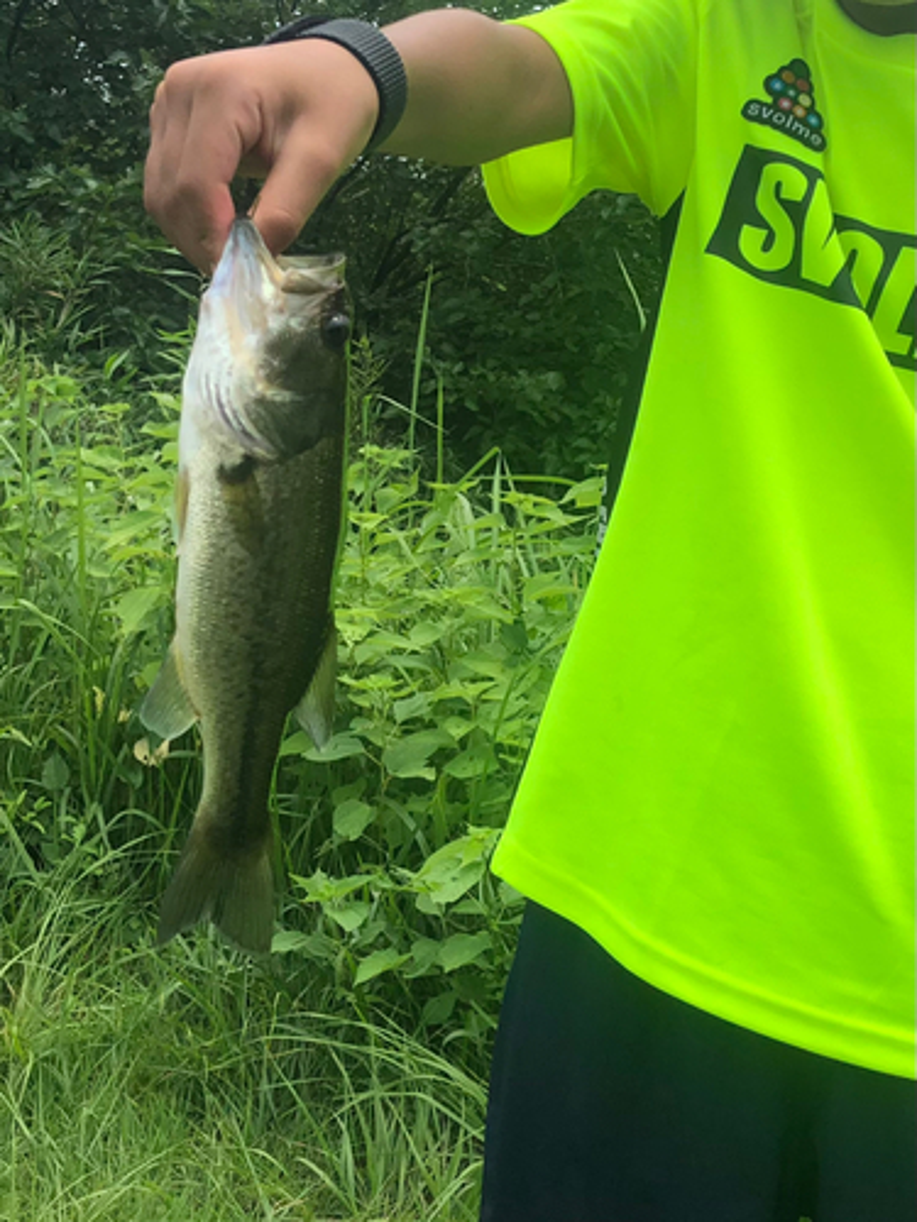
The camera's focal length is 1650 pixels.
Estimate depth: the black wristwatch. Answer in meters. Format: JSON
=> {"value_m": 0.686}
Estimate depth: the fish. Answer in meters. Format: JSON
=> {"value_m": 0.791}
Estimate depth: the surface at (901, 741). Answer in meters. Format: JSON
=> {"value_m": 0.692}
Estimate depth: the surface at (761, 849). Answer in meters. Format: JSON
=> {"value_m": 0.703}
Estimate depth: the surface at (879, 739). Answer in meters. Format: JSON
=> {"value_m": 0.694}
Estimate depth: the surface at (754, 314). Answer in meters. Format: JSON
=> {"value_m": 0.736}
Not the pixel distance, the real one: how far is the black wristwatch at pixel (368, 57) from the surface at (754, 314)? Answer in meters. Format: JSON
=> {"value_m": 0.202}
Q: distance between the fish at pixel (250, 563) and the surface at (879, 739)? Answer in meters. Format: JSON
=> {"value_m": 0.302}
